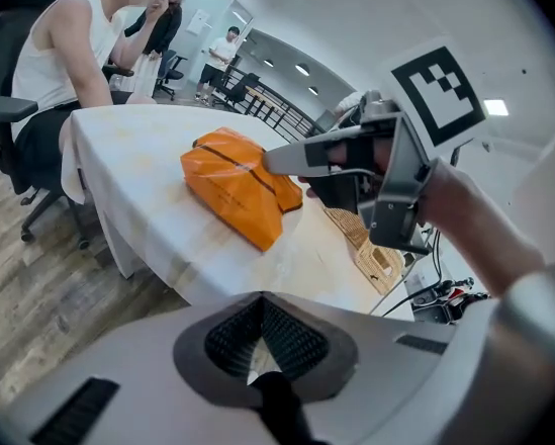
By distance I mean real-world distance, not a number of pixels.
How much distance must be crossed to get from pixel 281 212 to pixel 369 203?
92 mm

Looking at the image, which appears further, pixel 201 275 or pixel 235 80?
pixel 235 80

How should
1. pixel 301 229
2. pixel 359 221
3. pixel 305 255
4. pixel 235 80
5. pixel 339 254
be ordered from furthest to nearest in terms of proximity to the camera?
pixel 235 80
pixel 359 221
pixel 339 254
pixel 301 229
pixel 305 255

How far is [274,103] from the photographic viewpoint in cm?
275.3

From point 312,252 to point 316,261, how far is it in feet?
0.059

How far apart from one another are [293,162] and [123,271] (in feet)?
2.742

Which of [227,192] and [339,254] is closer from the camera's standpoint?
[227,192]

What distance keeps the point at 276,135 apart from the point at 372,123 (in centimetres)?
71.8

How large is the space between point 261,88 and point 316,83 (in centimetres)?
164.2

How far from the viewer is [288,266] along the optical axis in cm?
20.9

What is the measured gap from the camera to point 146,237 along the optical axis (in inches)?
4.88

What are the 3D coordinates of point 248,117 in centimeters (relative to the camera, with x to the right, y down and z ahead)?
(-12.6, -47.8, 60.2)

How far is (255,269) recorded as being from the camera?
0.170 metres

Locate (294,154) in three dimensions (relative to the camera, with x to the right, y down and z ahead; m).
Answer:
(0.015, -0.057, 0.122)

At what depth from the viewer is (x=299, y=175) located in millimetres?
129

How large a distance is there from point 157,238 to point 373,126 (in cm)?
20.4

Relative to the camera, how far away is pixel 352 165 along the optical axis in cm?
10.8

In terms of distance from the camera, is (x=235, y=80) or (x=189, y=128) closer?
(x=189, y=128)

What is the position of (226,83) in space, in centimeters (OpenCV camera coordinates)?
(-116.4, -342.6, 281.4)

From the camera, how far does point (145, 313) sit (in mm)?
512

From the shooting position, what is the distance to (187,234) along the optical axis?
0.454ft

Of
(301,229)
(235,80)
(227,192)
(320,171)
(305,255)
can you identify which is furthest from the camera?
(235,80)

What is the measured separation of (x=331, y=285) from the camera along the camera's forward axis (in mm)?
249
